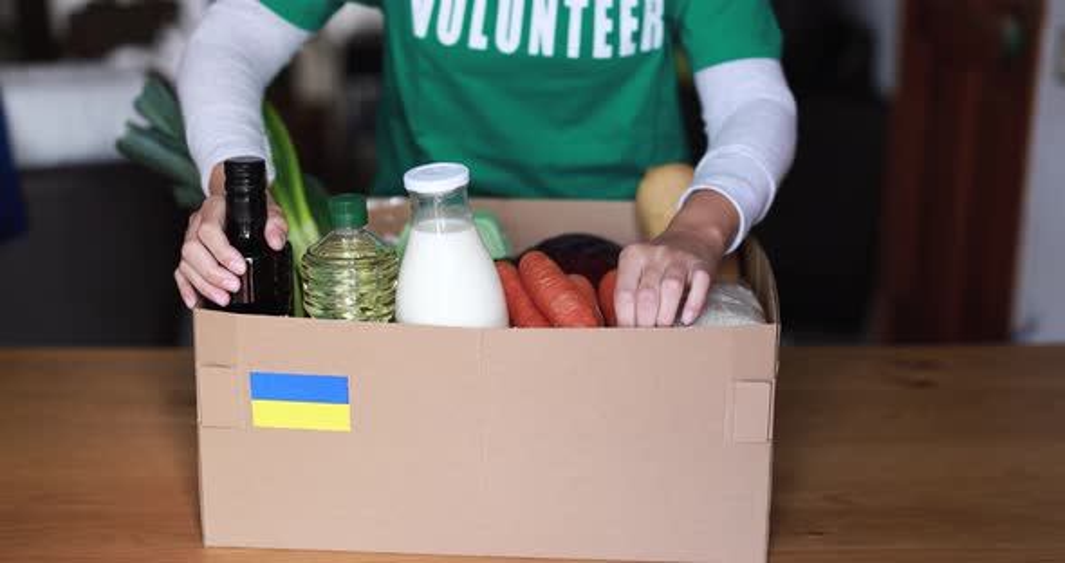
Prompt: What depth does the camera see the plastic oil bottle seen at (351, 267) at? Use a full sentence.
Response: In this image, the depth of the plastic oil bottle seen at (351, 267) is roughly 1.49 metres.

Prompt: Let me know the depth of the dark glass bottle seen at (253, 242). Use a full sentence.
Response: The camera sees the dark glass bottle seen at (253, 242) at a depth of 1.47 metres.

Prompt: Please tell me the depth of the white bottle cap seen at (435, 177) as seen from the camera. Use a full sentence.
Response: In this image, the depth of the white bottle cap seen at (435, 177) is roughly 1.43 metres.

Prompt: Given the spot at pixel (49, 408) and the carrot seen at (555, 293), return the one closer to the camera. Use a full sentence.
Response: In the comparison between the spot at pixel (49, 408) and the carrot seen at (555, 293), the closer to the camera is the carrot seen at (555, 293).

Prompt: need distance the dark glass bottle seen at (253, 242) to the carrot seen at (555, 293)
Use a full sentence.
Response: A straight line from the dark glass bottle seen at (253, 242) to the carrot seen at (555, 293) would be 0.24 metres long.

